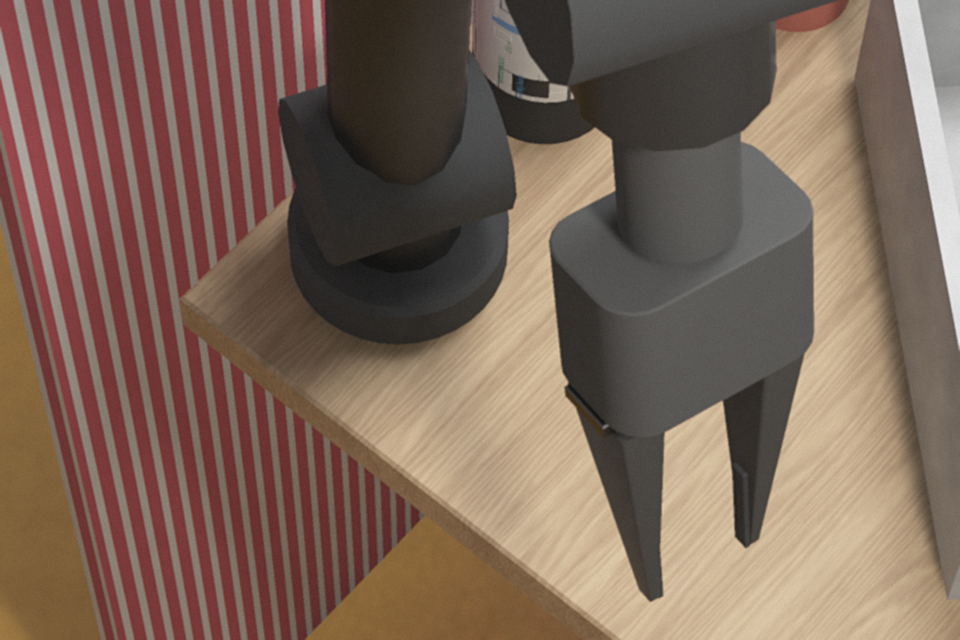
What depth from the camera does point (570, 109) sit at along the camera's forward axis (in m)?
1.57

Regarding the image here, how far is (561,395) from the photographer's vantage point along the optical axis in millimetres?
1527

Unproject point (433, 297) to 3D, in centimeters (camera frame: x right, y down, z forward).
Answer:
(-2.3, -1.1, 151.3)

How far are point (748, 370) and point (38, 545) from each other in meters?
1.48

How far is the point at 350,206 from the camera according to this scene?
1442 millimetres

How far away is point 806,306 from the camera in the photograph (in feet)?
3.41

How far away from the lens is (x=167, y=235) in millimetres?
1758

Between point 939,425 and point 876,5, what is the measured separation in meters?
0.22

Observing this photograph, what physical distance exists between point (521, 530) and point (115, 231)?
13.40 inches

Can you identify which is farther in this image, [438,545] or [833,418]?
[438,545]

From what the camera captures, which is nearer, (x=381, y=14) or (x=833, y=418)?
(x=381, y=14)

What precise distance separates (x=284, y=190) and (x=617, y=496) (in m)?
0.79

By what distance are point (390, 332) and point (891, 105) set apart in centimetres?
27.2

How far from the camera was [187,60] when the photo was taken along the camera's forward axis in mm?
1646

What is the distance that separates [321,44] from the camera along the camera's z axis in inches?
69.61

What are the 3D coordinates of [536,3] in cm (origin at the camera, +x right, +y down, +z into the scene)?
(1.7, -9.3, 91.1)

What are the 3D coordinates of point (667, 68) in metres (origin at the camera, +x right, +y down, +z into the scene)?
(0.056, -0.075, 0.923)

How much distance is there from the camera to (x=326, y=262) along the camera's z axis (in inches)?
59.92

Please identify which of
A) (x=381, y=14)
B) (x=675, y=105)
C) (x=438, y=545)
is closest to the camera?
(x=675, y=105)

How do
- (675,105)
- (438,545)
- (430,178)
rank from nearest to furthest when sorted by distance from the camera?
(675,105) → (430,178) → (438,545)

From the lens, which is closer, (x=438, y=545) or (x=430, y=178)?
(x=430, y=178)

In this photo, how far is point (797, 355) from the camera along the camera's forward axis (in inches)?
41.45

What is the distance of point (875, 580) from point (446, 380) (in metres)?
0.23
